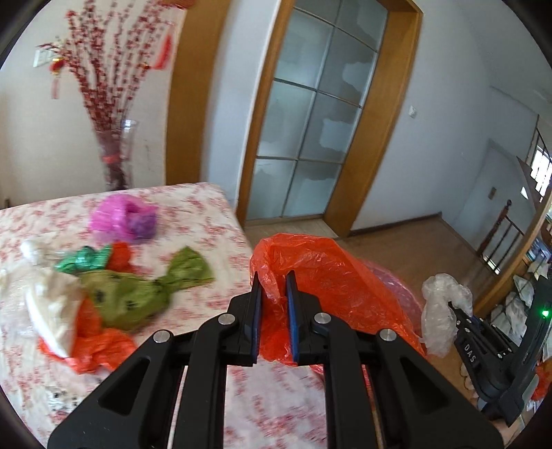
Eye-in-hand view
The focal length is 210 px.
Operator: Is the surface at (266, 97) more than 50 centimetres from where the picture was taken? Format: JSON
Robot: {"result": true}
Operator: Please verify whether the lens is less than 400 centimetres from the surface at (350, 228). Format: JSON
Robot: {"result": true}
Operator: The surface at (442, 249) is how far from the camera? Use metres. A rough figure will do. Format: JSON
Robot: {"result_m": 2.13}
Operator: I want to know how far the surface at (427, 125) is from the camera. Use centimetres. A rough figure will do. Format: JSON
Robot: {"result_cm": 141}
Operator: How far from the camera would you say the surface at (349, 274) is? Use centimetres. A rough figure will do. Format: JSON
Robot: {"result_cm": 13}
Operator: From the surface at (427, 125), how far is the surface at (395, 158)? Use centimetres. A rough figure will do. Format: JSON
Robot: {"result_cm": 53}
